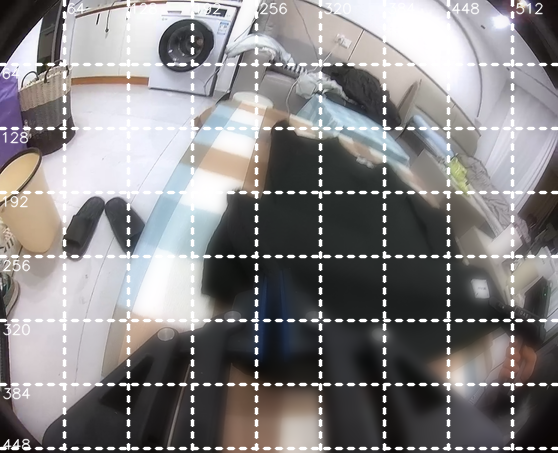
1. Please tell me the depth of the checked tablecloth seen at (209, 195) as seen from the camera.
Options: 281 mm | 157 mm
281 mm
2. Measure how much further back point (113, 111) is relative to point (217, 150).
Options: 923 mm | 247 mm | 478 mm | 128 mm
923 mm
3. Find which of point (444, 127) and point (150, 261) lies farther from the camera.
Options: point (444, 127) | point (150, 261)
point (444, 127)
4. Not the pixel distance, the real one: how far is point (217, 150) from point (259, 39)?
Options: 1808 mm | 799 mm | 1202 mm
1808 mm
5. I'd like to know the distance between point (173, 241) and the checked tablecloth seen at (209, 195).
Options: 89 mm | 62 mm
89 mm
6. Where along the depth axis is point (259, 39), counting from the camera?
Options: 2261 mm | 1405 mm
1405 mm
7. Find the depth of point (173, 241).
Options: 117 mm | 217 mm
217 mm
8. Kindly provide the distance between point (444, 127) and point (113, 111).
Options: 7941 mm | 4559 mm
4559 mm
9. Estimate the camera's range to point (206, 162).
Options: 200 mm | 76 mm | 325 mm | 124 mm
325 mm
